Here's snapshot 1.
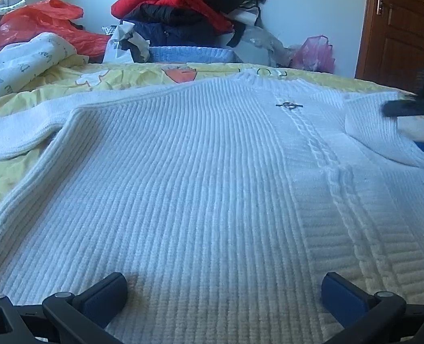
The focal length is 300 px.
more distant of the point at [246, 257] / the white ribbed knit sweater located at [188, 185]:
the white ribbed knit sweater located at [188, 185]
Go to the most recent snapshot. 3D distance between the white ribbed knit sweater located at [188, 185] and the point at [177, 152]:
0.052 m
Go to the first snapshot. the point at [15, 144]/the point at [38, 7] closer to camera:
the point at [15, 144]
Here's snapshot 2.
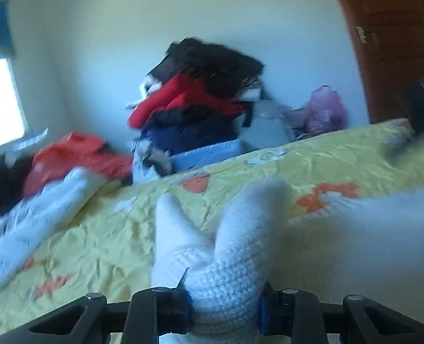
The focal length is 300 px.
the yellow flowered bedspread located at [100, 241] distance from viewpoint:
0.486 m
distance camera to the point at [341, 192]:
0.410 m
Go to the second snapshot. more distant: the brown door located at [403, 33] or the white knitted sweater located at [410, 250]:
the brown door
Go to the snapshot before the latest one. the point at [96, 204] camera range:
0.192 m
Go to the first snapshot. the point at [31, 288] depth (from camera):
0.128 m
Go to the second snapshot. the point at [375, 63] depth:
2.012 m
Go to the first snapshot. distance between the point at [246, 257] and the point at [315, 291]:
0.042 m
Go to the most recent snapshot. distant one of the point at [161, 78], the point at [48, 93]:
the point at [48, 93]
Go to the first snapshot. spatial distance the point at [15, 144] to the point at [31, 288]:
0.206 m
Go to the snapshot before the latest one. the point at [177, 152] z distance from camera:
0.256 m
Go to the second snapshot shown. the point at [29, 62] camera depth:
2.368 m
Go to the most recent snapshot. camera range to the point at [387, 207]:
0.307 m
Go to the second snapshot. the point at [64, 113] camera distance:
2.732 m
